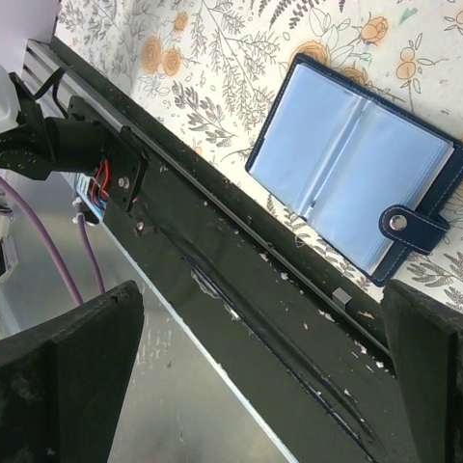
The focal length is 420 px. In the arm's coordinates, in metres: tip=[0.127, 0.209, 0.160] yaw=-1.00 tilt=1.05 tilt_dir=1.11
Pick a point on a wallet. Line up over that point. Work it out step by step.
Wallet: at (361, 168)
Going straight down, the gripper lands at: (428, 258)
Gap right in the picture ≈ -0.040 m
Gap up in the picture ≈ 0.059 m
Picture right, in the arm's axes = (cos(yaw), sin(yaw)) = (cos(-1.00), sin(-1.00)) = (0.540, -0.841)
Picture up, in the arm's axes = (-sin(yaw), cos(yaw)) = (0.841, 0.540)
Move = gap right × picture right + gap up × picture up = -0.040 × (0.540, -0.841) + 0.059 × (0.841, 0.540) = (0.028, 0.066) m
Goal = tip + move = (0.127, 0.209) + (0.028, 0.066) = (0.155, 0.275) m
Distance to move = √(0.028² + 0.066²) = 0.072 m
Lined up already (within 0.02 m)? 0.072 ≥ 0.02, so no
